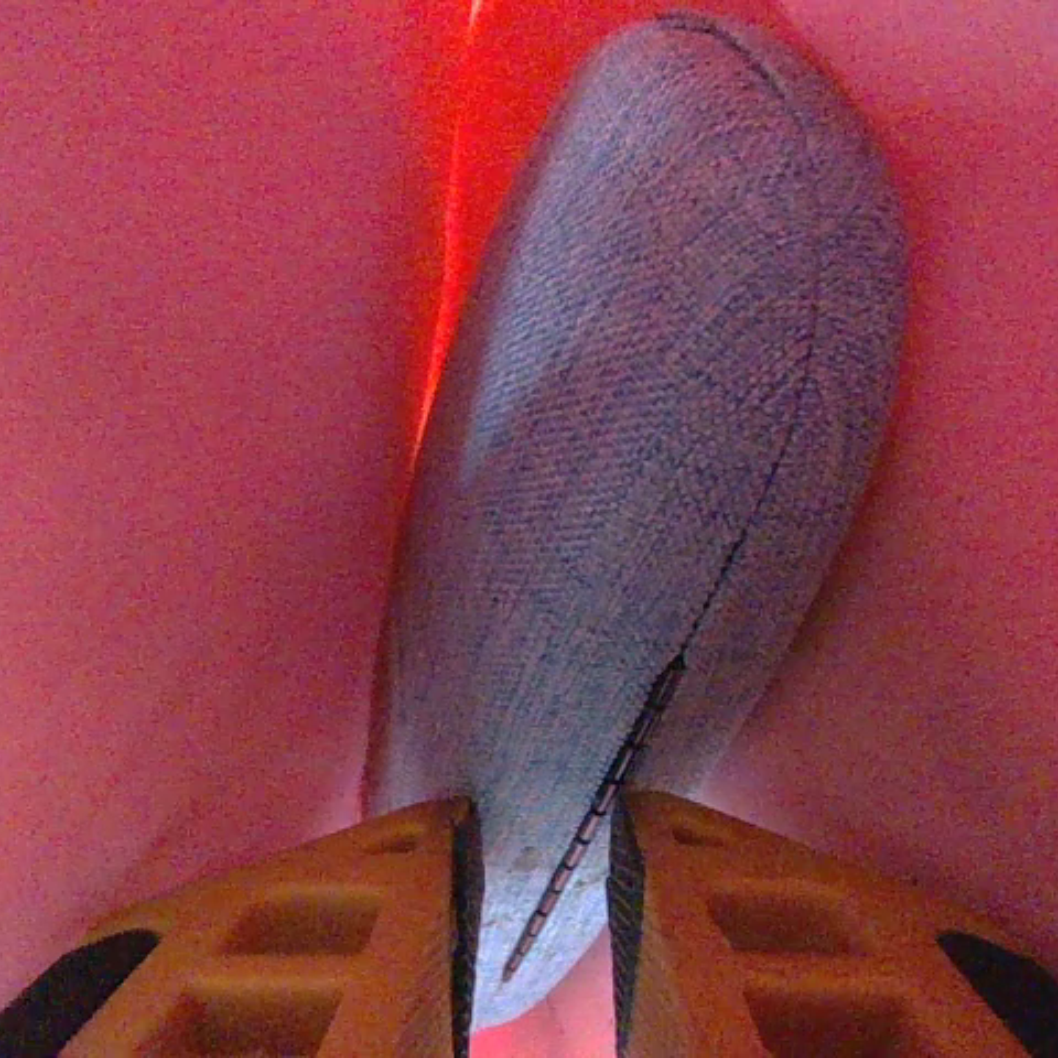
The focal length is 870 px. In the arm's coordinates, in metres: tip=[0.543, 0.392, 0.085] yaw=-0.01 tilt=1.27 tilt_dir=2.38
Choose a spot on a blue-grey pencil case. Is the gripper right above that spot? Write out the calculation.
Blue-grey pencil case: at (657, 419)
Where the gripper would land: (547, 836)
Offset right in the image ~ 0.035 m
Offset up in the image ~ 0.035 m
Image right, in the arm's axes = (cos(yaw), sin(yaw)) = (cos(-0.01), sin(-0.01)) = (1.000, -0.010)
Image up, in the arm's axes = (-sin(yaw), cos(yaw)) = (0.010, 1.000)
Move = offset right * image right + offset up * image up = 0.035 * (1.000, -0.010) + 0.035 * (0.010, 1.000) = (0.035, 0.035) m
Target = tip + move = (0.543, 0.392) + (0.035, 0.035) = (0.578, 0.427) m
Distance to move = sqrt(0.035**2 + 0.035**2) = 0.049 m
Lined up (within 0.02 m)? 0.049 >= 0.02, so no
